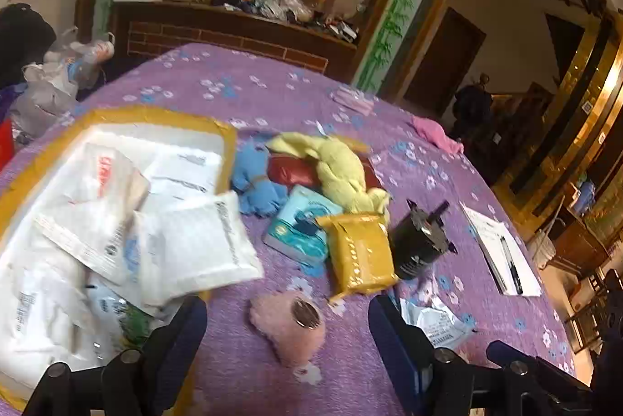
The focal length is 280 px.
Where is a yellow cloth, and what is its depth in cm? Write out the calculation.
Location: (340, 170)
Edge pixels: (321, 189), (353, 151)
Size in pixels = √((353 − 321)² + (189 − 151)²) = 50 px
True size ≈ 5.4 cm
Depth = focal length × true size ÷ size in pixels = 280 × 5.4 ÷ 50 = 30.2 cm
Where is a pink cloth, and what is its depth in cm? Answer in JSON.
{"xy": [428, 129], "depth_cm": 65.6}
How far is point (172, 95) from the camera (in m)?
0.389
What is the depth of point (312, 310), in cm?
19.3
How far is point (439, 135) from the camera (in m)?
0.654
